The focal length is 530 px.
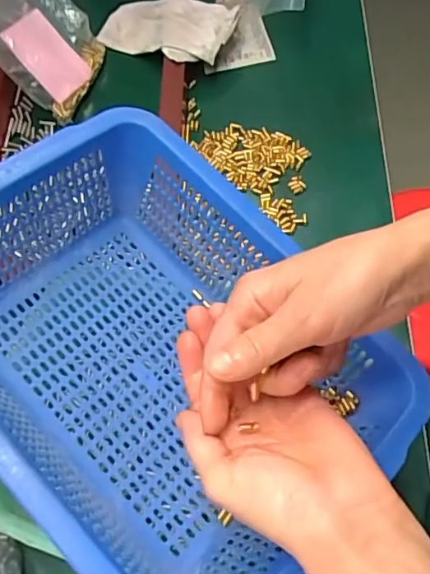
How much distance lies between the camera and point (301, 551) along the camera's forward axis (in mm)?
226

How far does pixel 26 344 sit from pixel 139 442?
113mm

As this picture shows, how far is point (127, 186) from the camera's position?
1.437 ft

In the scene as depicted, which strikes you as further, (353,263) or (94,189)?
(94,189)

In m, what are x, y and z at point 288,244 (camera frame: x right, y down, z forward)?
(0.051, -0.030, 0.372)

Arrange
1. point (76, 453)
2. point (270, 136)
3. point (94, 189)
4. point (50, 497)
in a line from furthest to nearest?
point (270, 136), point (94, 189), point (76, 453), point (50, 497)

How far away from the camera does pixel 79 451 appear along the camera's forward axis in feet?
1.223

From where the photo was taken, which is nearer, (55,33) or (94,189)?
(94,189)

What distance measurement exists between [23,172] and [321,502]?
273 millimetres

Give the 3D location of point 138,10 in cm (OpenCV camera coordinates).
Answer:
(-10.2, -36.8, 70.0)

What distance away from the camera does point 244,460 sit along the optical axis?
0.247 metres

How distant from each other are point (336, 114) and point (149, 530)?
506 millimetres

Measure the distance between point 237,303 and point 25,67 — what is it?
18.64 inches

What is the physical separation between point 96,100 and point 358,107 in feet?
1.122

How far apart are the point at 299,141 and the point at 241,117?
0.093 meters

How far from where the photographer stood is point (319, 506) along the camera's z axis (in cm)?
22.9

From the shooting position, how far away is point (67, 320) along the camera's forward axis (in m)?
0.416

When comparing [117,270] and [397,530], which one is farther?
[117,270]

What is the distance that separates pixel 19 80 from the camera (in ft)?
1.941

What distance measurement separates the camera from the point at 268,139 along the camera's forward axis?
600 millimetres

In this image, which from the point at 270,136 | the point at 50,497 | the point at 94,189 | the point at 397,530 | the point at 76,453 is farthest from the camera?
the point at 270,136

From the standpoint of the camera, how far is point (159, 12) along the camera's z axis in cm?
67.0

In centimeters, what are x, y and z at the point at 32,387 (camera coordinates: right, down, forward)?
(-13.4, 7.4, 38.7)
